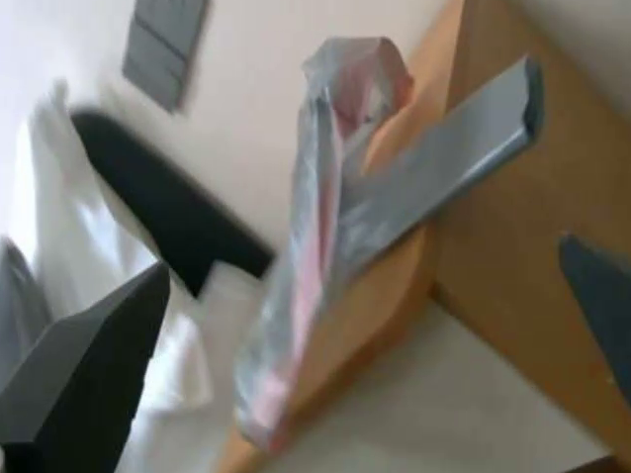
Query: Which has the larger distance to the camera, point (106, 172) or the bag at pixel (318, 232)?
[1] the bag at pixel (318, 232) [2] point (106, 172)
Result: 2
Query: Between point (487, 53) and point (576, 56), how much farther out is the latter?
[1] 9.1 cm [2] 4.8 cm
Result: 1
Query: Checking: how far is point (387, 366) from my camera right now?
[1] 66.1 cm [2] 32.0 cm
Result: 2
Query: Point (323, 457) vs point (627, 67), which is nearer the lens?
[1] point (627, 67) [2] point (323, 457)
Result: 2
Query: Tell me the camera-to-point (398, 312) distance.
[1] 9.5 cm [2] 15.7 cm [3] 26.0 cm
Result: 3
